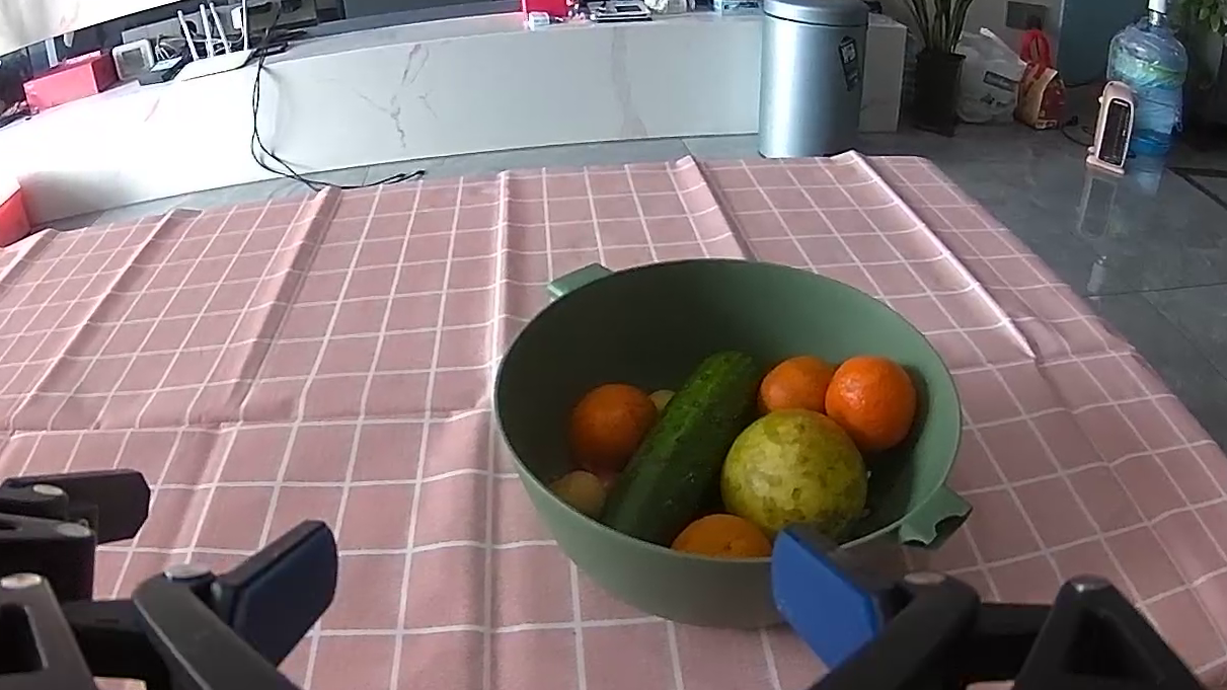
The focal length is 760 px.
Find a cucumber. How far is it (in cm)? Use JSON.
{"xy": [667, 484], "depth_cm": 31.1}
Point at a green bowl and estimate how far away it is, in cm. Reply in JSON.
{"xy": [638, 324], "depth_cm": 38.9}
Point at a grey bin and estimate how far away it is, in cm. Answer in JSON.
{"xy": [813, 46], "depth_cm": 151.7}
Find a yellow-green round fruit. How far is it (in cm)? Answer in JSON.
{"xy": [796, 466], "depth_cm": 29.6}
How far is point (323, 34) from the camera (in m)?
1.873
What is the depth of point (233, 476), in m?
0.393
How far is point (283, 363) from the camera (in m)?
0.478
